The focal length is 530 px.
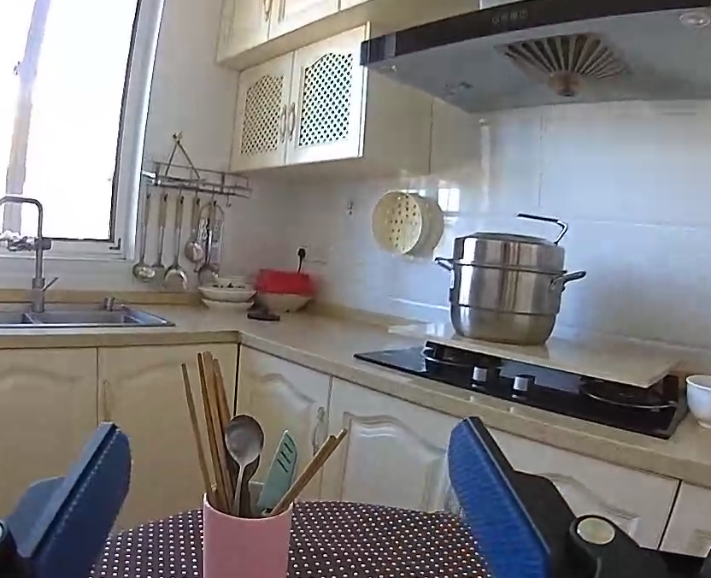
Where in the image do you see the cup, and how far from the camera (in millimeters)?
(246, 562), 410 millimeters

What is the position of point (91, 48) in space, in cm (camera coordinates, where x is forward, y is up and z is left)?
(170.0, 94.1, 99.2)

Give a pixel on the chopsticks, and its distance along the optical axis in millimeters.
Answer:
(214, 425), 480 millimeters

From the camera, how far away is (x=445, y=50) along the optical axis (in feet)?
3.702

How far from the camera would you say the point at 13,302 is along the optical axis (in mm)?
1475

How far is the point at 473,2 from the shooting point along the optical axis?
1280 millimetres

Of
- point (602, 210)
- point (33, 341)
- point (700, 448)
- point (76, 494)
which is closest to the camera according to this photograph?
point (76, 494)

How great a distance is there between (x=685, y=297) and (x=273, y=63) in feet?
5.261

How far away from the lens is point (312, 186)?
216.8cm

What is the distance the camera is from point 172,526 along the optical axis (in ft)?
1.808

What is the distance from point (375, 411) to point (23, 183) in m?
1.422

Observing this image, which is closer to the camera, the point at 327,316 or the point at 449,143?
the point at 449,143

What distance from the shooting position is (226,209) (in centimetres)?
206.7

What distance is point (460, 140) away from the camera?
165.7 centimetres

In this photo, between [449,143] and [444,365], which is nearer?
[444,365]

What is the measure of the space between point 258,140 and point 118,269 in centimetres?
71.7

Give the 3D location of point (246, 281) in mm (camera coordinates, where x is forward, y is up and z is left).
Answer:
(2077, 30, 434)

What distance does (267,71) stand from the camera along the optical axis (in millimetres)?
1891

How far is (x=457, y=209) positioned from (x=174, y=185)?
40.96 inches
